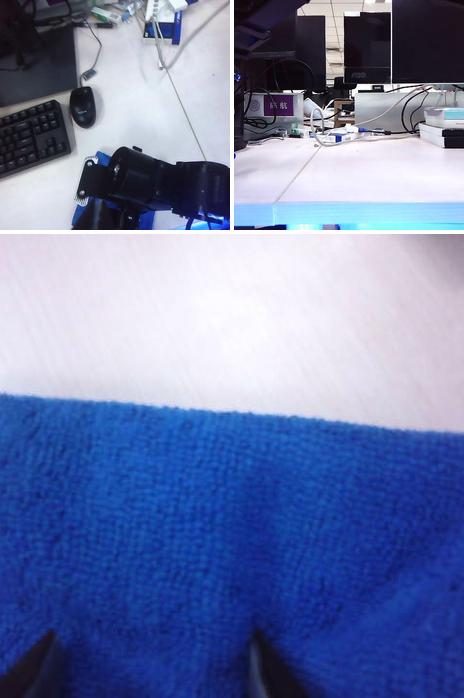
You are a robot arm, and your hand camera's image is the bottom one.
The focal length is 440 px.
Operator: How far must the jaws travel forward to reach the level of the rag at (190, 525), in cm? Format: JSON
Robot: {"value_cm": 1.7}
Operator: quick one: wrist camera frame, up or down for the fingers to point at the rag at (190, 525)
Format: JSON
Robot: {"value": "up"}
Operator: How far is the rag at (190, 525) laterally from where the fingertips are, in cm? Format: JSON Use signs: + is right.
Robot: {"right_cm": 0.7}
